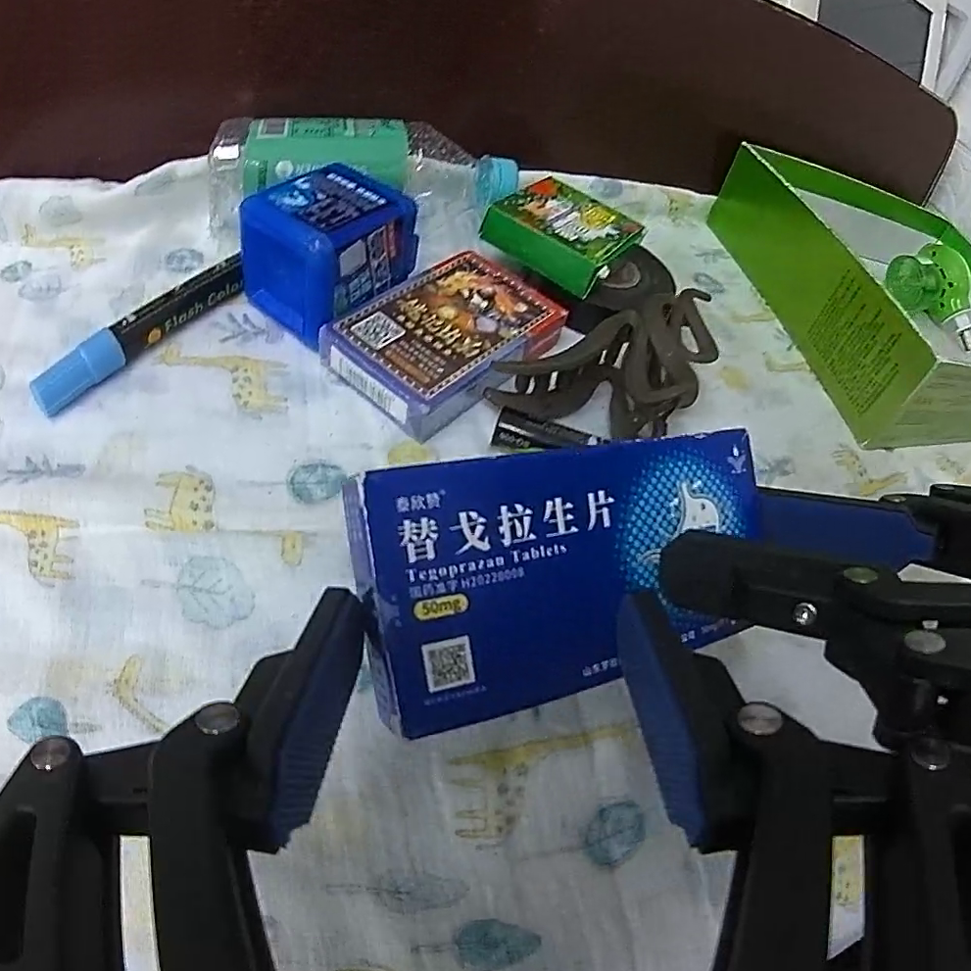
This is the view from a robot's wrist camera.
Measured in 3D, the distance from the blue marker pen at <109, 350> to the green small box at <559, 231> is 194 millimeters.
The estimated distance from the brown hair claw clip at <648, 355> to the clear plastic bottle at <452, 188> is 132 millimeters.
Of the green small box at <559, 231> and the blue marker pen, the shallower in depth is the blue marker pen.
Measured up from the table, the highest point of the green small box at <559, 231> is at 37 millimeters.
